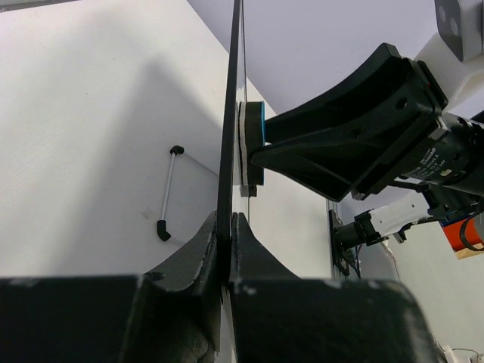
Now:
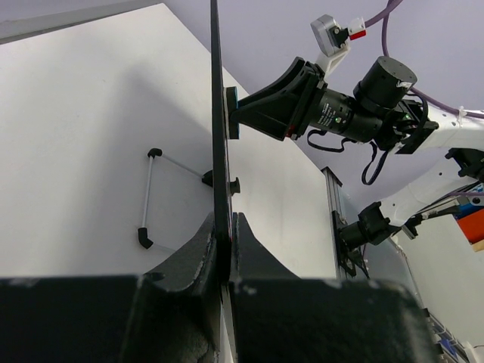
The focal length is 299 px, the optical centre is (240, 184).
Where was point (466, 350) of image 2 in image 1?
[446, 353]
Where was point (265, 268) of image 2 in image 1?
on the gripper
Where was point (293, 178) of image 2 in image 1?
hidden
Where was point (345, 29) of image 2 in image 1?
moved
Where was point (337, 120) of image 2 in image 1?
moved
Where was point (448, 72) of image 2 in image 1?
hidden
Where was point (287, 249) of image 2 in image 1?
[285, 247]
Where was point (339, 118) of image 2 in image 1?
moved
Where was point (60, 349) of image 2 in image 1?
on the gripper
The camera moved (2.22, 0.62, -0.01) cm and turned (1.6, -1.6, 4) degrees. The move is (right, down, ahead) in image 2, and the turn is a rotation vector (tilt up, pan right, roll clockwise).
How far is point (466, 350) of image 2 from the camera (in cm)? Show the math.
In image 1: (446, 353)
Lens distortion: small
Without the rotation = (446, 353) rotated by (-1.6, 1.6, -4) degrees = (474, 352)
Disparity in x = 474 - 466 = 8 px, too small to triangulate
Depth ≈ 87.3 cm
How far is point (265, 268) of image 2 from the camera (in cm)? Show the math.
In image 1: it moves with the camera, so can't triangulate
Depth ≈ 8.0 cm
